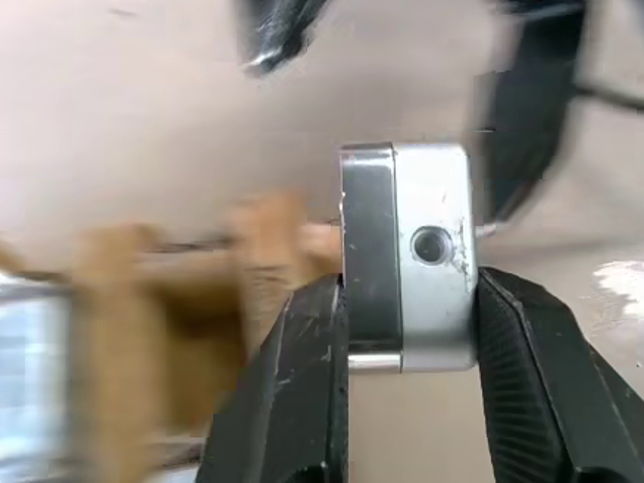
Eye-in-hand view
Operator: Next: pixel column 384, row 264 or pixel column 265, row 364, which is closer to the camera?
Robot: pixel column 265, row 364
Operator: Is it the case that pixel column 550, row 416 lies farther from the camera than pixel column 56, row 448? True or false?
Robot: false
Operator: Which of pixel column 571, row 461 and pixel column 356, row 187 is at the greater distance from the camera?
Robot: pixel column 356, row 187
